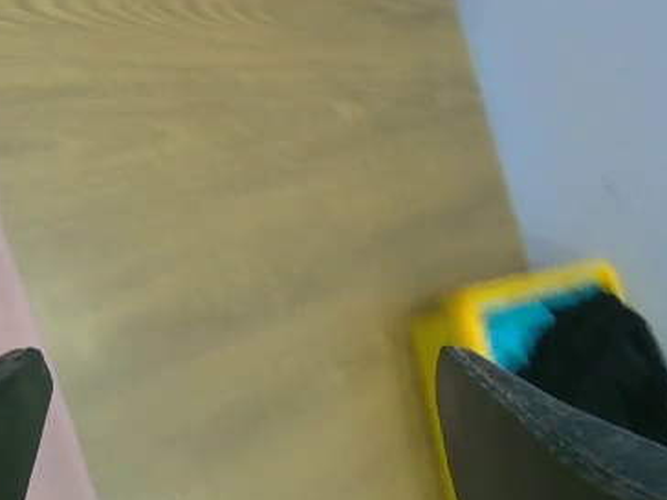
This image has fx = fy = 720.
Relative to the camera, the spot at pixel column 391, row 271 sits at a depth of fifty-four centimetres.
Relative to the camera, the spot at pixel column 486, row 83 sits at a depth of seventy centimetres.
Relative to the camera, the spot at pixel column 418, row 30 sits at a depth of sixty-five centimetres.
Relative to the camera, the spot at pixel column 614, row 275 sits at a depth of sixty-five centimetres.
